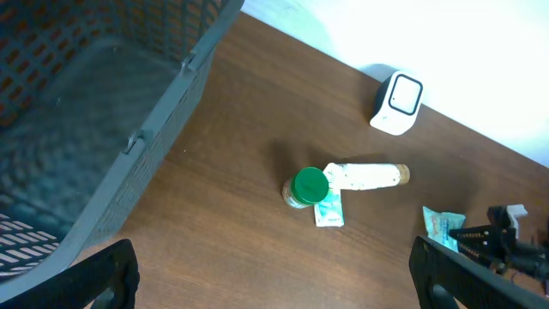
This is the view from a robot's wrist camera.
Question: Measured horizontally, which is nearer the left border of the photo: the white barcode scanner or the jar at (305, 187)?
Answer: the jar

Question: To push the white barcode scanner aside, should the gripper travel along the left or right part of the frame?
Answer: right

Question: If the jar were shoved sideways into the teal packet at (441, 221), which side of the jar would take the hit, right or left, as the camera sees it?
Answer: right

